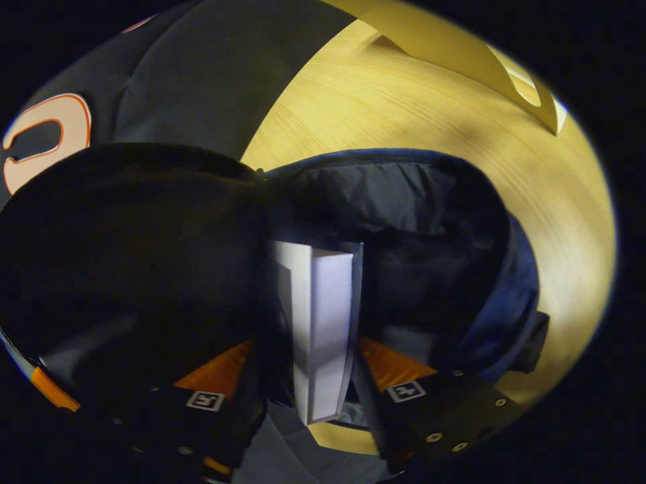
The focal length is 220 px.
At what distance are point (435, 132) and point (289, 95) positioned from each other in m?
0.317

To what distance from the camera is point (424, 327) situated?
13.7cm

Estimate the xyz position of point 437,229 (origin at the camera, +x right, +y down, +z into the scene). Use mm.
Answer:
(87, -11, 147)

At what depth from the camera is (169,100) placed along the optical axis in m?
0.238

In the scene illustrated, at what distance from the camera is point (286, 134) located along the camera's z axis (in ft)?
1.123

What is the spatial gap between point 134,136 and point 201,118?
0.144m

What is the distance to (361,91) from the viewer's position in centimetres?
22.2

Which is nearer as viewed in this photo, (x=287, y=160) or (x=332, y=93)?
(x=332, y=93)

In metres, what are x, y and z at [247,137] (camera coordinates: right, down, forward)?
(-0.165, -0.278, 0.427)

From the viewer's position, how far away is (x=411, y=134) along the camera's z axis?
18.6cm

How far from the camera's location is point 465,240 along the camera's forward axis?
0.133 metres

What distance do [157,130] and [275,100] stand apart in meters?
0.258

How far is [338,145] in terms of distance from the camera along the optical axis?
0.849ft

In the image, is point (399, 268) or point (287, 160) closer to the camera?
point (399, 268)

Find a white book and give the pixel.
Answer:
[324,329]

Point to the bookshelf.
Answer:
(465, 54)

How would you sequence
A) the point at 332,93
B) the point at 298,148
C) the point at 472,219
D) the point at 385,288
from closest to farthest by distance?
the point at 472,219 < the point at 385,288 < the point at 332,93 < the point at 298,148

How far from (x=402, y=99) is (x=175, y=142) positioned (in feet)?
1.347

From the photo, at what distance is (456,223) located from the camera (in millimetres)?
137
